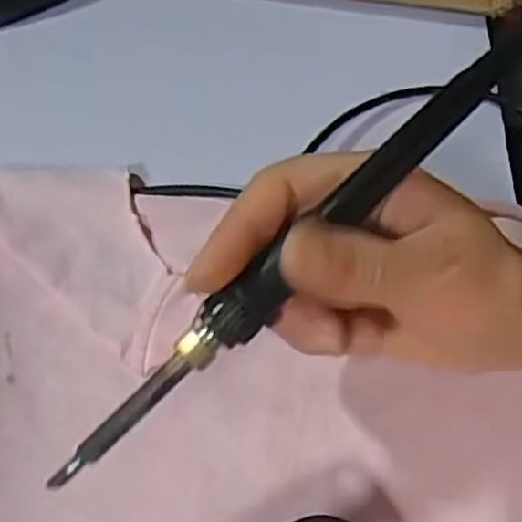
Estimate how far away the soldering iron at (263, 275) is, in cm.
22.6
